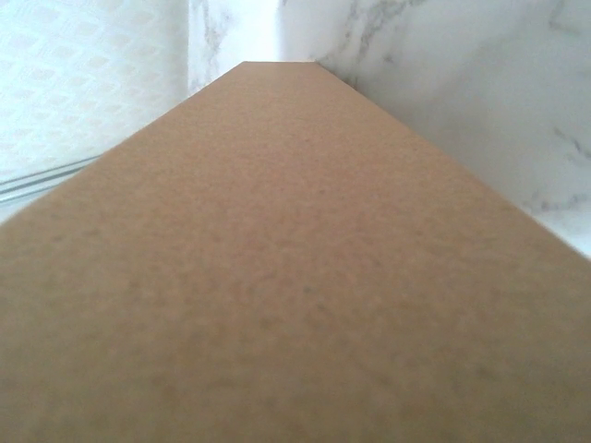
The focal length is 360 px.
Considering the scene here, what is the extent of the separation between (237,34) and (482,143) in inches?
10.95

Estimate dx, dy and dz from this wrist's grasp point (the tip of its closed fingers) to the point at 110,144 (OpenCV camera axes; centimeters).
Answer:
(-37.9, -20.0, 64.6)

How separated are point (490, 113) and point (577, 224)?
55mm

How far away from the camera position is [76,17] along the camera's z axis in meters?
0.426

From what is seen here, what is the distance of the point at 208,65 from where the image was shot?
1.542ft

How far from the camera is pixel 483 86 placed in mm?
150

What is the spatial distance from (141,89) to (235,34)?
325 millimetres

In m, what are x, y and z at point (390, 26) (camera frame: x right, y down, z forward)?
(0.048, -0.100, 0.182)

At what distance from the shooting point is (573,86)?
0.122 meters

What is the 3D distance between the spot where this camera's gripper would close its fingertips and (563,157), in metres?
0.123

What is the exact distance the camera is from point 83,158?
74.3cm

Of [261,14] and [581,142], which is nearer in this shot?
[581,142]

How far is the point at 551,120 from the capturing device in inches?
5.20

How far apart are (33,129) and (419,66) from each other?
63.6 cm

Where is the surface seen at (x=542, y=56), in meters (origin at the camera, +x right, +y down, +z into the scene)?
(0.087, -0.059, 0.127)

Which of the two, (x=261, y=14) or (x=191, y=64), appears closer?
(x=261, y=14)

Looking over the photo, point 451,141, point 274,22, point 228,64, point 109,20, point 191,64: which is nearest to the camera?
point 451,141

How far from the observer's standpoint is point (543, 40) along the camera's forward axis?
0.410ft

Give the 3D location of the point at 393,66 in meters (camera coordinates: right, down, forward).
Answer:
(0.052, -0.083, 0.190)

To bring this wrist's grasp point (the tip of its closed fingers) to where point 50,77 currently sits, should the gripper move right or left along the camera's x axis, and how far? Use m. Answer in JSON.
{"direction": "left", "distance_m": 0.336}

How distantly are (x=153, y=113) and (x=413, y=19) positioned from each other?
0.634 meters

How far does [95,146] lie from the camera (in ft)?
2.355

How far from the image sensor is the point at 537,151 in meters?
0.141

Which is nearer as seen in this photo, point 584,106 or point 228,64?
point 584,106

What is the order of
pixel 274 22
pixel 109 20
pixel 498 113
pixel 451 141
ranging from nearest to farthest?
pixel 498 113 → pixel 451 141 → pixel 274 22 → pixel 109 20

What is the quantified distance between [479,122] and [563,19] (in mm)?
46
